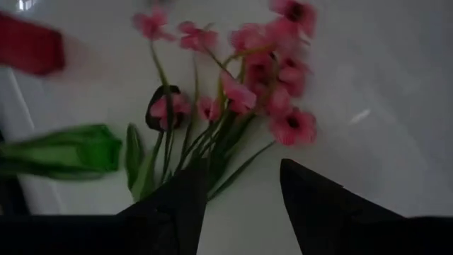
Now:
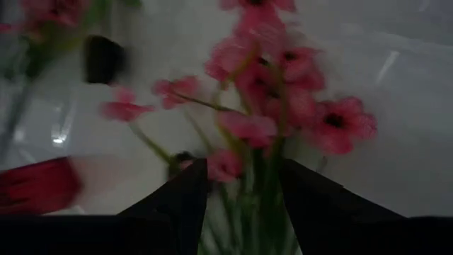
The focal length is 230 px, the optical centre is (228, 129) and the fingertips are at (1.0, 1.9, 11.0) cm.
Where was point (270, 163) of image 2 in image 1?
[237, 126]
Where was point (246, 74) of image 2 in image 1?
[256, 57]
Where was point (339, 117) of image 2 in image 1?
[296, 122]
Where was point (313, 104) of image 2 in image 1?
[286, 104]
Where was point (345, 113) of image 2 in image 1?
[301, 121]
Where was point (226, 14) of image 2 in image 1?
[268, 12]
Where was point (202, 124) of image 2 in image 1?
[200, 74]
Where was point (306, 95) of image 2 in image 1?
[285, 95]
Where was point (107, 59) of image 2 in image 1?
out of view
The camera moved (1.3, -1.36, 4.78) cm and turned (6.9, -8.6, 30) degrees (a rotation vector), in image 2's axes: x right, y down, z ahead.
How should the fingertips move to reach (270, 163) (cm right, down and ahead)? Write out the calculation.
Match in image 1: (237, 126)
Lens distortion: small
Corrected for the turn = (237, 126) rotated by (-6.9, 8.6, -30) degrees = (275, 140)
Disparity in y = 140 - 163 = -23 px
Pixels from centre = 140 - 129 = 11 px
Depth = (focal length * move down - pixels from centre * move ahead) / disparity = (230 * (-1.36) - 11 * 4.78) / (-23) = (-312.8 - 52.58) / (-23) = -365.38 / (-23) = 15.9 cm
Right of the camera = (x - centre x) * depth / focal length = (270 - 228) * 15.9 / 230 = 2.9 cm
Down from the camera = (y - centre y) * depth / focal length = (163 - 129) * 15.9 / 230 = 2.4 cm
From the fingertips = (right, down, depth) - fingertips = (2.9, 2.4, 15.9) - (1.0, 1.9, 11.0) = (1.9, 0.5, 4.9) cm
Would the fingertips close on that exact spot? no
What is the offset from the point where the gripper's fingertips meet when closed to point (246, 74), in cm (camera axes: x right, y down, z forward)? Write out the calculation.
Match in image 1: (256, 57)
Lens distortion: small, but the parallax is too slight for a reliable depth
Depth ≈ 14.5 cm
Right of the camera = (x - centre x) * depth / focal length = (246 - 228) * 14.5 / 230 = 1.1 cm
Down from the camera = (y - centre y) * depth / focal length = (74 - 129) * 14.5 / 230 = -3.5 cm
From the fingertips = (right, down, depth) - fingertips = (1.1, -3.5, 14.5) - (1.0, 1.9, 11.0) = (0.1, -5.4, 3.5) cm
Would the fingertips close on that exact spot? no
